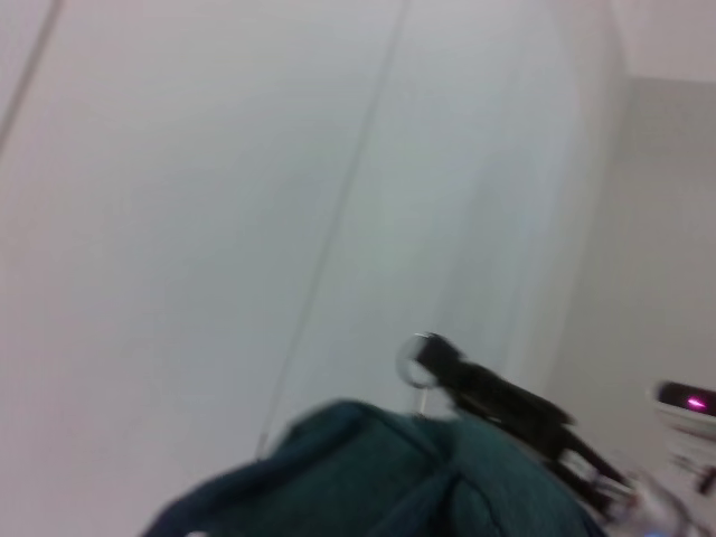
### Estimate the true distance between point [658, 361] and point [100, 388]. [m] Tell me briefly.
About 1.297 m, straight-line.

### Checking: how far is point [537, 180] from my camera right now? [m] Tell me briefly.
Point [537, 180] sits about 1.201 m away.

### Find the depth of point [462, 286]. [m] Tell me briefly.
1.034 m, roughly.

